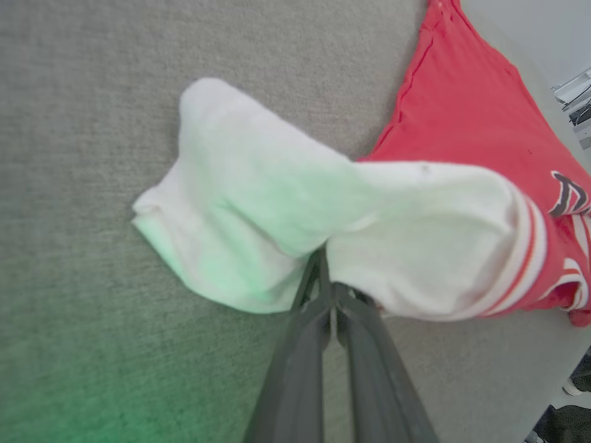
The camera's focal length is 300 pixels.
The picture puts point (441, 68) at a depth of 8 inches.
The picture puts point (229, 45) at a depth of 5 inches.
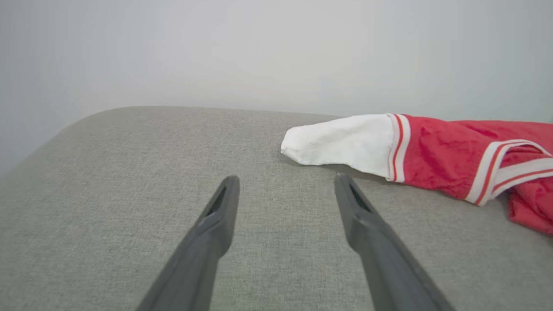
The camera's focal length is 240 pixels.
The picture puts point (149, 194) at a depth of 9 inches.
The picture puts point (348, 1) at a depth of 16 inches.
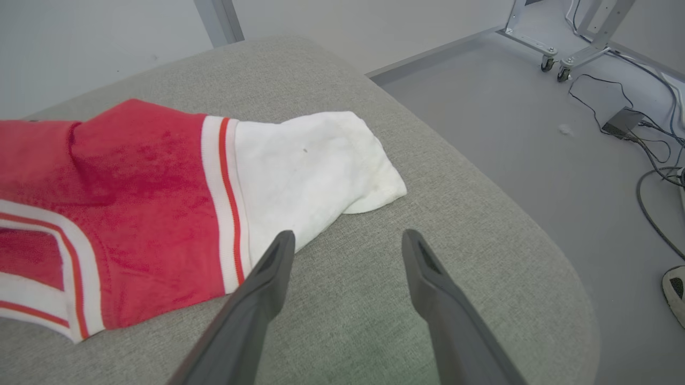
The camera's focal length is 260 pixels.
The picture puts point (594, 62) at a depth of 36 inches.
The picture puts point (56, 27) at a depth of 14 inches.
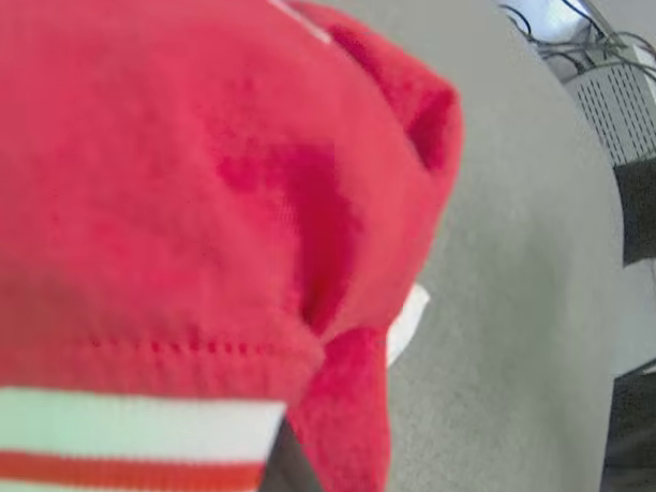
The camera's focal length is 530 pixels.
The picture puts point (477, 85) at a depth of 14 inches.
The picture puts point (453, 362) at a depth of 10 inches.
